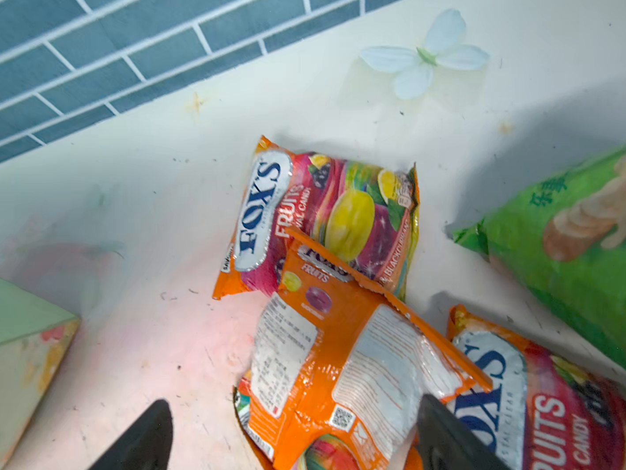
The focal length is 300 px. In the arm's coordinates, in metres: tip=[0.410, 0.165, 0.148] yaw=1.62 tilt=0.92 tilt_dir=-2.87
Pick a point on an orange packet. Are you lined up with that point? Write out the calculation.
Orange packet: pixel (340, 368)
Spot straight below the gripper: (328, 401)
Error right in the image ~ 0.009 m
Error up in the image ~ 0.016 m
Image right, in the arm's axes = (cos(yaw), sin(yaw)) = (cos(1.62), sin(1.62)) = (-0.049, 0.999)
Image up, in the arm's axes = (-sin(yaw), cos(yaw)) = (-0.999, -0.049)
Move = error right * image right + error up * image up = 0.009 * (-0.049, 0.999) + 0.016 * (-0.999, -0.049) = (-0.016, 0.008) m
New position = tip + move = (0.410, 0.165) + (-0.016, 0.008) = (0.394, 0.173) m
Length of the move = sqrt((-0.016)**2 + 0.008**2) = 0.018 m
Lined up (within 0.02 m)? 0.018 < 0.02, so yes
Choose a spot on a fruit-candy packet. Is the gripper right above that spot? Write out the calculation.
Fruit-candy packet: pixel (321, 221)
Spot straight below the gripper: (328, 401)
Error right in the image ~ 0.001 m
Error up in the image ~ 0.108 m
Image right, in the arm's axes = (cos(yaw), sin(yaw)) = (cos(1.62), sin(1.62)) = (-0.049, 0.999)
Image up, in the arm's axes = (-sin(yaw), cos(yaw)) = (-0.999, -0.049)
Move = error right * image right + error up * image up = 0.001 * (-0.049, 0.999) + 0.108 * (-0.999, -0.049) = (-0.108, -0.004) m
New position = tip + move = (0.410, 0.165) + (-0.108, -0.004) = (0.302, 0.161) m
Length of the move = sqrt((-0.108)**2 + (-0.004)**2) = 0.108 m
Lined up (within 0.02 m)? 0.108 >= 0.02, so no
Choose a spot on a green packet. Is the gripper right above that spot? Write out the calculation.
Green packet: pixel (615, 248)
Spot straight below the gripper: (328, 401)
Error right in the image ~ 0.131 m
Error up in the image ~ 0.056 m
Image right, in the arm's axes = (cos(yaw), sin(yaw)) = (cos(1.62), sin(1.62)) = (-0.049, 0.999)
Image up, in the arm's axes = (-sin(yaw), cos(yaw)) = (-0.999, -0.049)
Move = error right * image right + error up * image up = 0.131 * (-0.049, 0.999) + 0.056 * (-0.999, -0.049) = (-0.062, 0.128) m
New position = tip + move = (0.410, 0.165) + (-0.062, 0.128) = (0.348, 0.293) m
Length of the move = sqrt((-0.062)**2 + 0.128**2) = 0.142 m
Lined up (within 0.02 m)? 0.142 >= 0.02, so no
